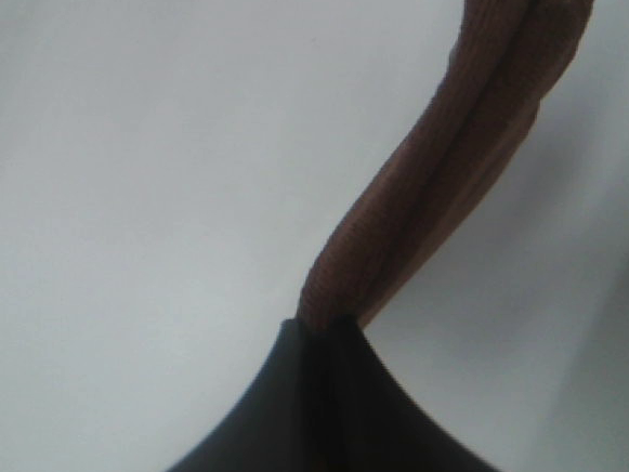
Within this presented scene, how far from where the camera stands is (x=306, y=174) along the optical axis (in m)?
0.326

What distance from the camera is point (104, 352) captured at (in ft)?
1.167

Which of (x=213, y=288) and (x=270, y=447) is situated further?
(x=213, y=288)

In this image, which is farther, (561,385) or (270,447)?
(561,385)

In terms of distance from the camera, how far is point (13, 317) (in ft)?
1.220

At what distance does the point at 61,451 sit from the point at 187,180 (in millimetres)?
196

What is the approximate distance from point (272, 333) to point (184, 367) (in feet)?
0.201

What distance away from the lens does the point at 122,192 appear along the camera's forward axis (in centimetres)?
35.5

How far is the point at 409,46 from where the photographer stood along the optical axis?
0.312 m

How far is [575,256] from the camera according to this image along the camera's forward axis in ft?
0.967

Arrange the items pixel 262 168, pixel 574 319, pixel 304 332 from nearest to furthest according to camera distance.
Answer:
pixel 304 332, pixel 574 319, pixel 262 168

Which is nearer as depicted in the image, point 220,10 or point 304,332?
point 304,332

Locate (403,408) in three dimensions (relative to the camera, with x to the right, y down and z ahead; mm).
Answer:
(13, 26, 82)

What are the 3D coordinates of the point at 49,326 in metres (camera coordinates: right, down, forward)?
(-0.177, 0.060, 0.365)

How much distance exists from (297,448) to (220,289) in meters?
0.270

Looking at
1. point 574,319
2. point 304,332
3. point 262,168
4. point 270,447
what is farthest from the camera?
point 262,168

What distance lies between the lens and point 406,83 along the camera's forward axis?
0.312 metres

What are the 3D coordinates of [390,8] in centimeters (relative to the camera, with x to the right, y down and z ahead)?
(4.4, -13.3, 31.4)

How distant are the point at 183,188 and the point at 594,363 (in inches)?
10.13

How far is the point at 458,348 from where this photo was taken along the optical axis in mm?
309

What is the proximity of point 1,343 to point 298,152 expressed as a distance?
0.242 meters

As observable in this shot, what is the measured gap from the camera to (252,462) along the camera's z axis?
6.8 centimetres

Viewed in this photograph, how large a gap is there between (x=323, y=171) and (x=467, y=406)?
157 millimetres
